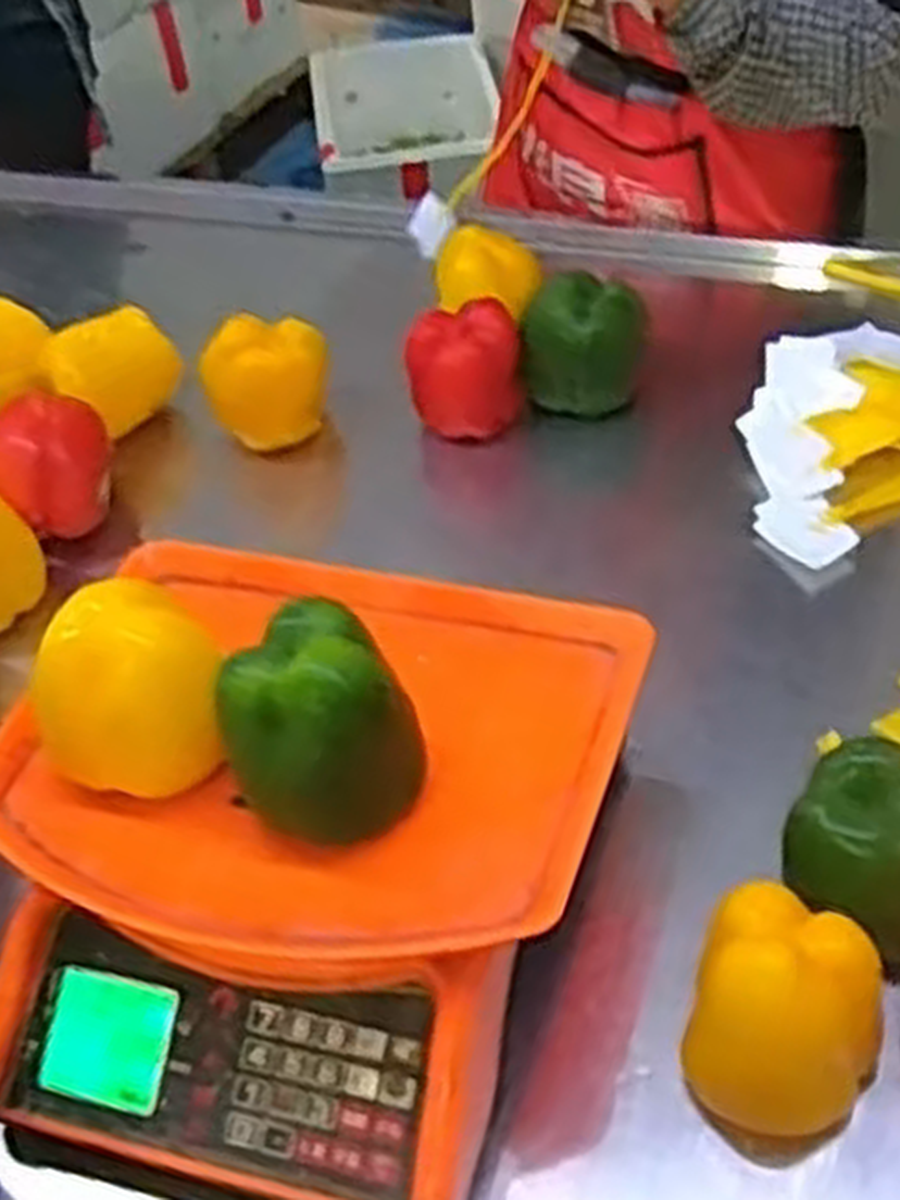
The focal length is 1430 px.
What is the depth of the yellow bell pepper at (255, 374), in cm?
101.0
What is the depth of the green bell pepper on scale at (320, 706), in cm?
61.1
